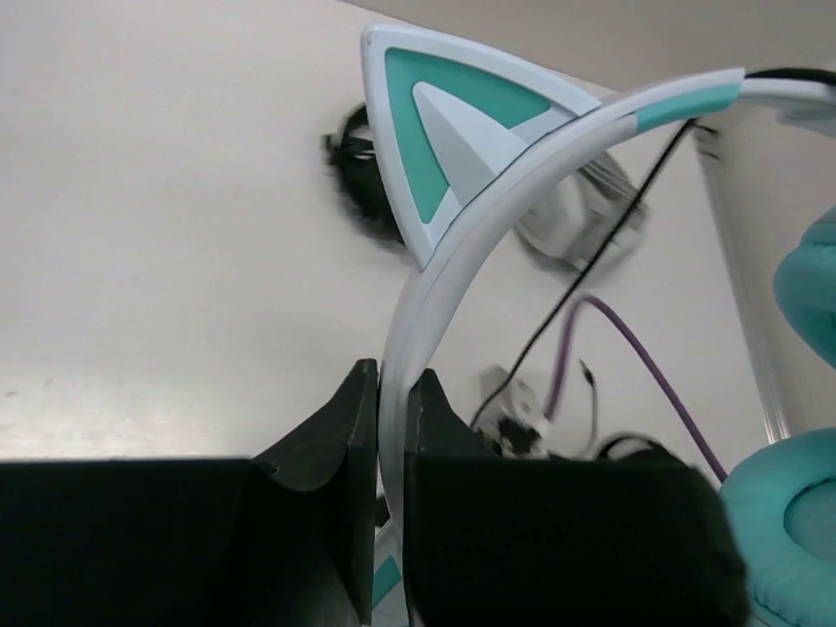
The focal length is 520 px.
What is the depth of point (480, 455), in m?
0.08
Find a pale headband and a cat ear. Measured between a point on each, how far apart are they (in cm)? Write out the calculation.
Pale headband: at (431, 289), depth ≈ 11.7 cm
Cat ear: at (443, 131), depth ≈ 10.8 cm
Gap in the image plane ≈ 3.3 cm
Depth gap = 11.7 − 10.8 = 0.9 cm
Total distance = √(gap in the image plane² + depth gap²) = √(3.3² + 0.9²) = 3.4 cm
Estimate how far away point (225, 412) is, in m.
0.46
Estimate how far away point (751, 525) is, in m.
0.17
